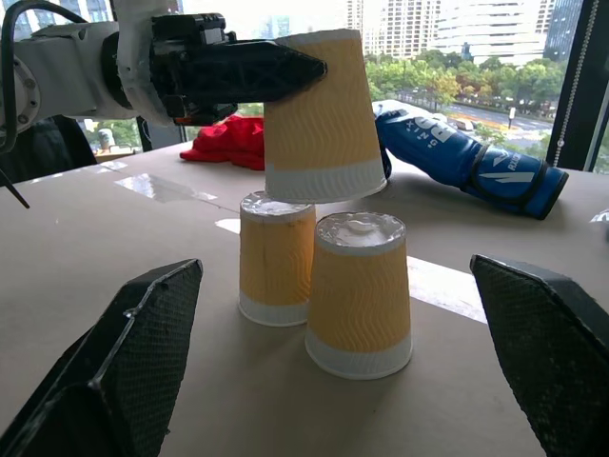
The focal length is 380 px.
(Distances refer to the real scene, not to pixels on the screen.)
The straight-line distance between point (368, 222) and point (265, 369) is 112 millimeters.
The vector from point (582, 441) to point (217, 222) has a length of 407 millimeters.
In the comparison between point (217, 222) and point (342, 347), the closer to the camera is point (342, 347).
